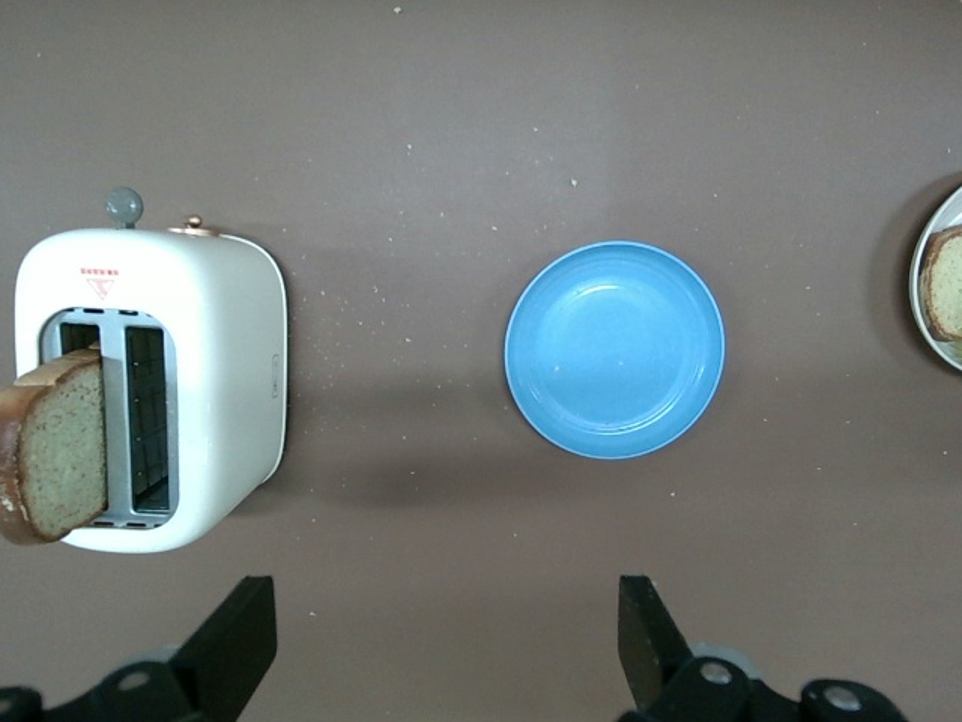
### Compare the depth of the blue plate and the toaster; which is closer to the camera?
A. the blue plate
B. the toaster
B

### Is the width of the blue plate above 10 centimetres?
A. No
B. Yes
B

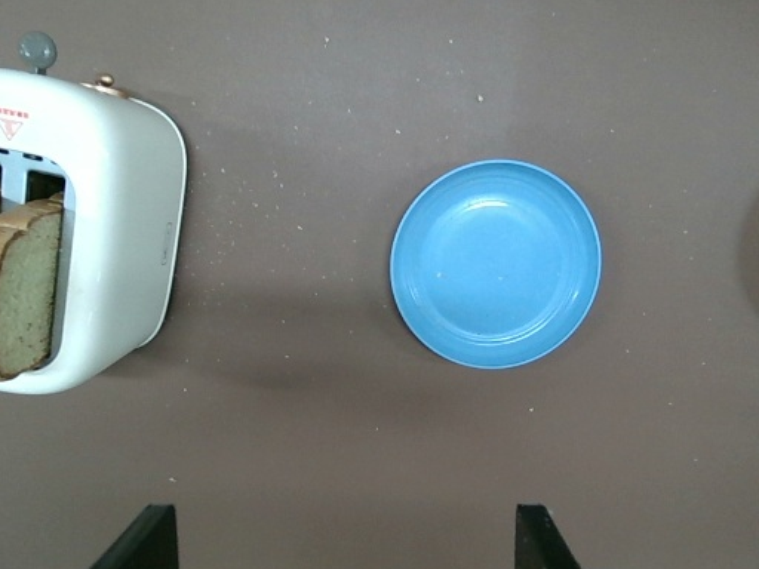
### Compare the depth of the white toaster and the blue plate; which is closer to the camera?
A. the white toaster
B. the blue plate
A

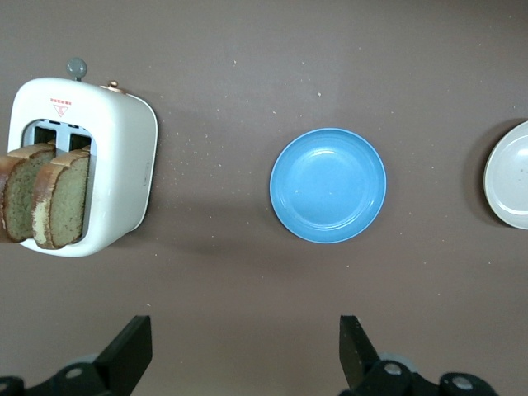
### Compare the depth of the toaster and the blue plate; which is closer to the camera?
A. the toaster
B. the blue plate
A

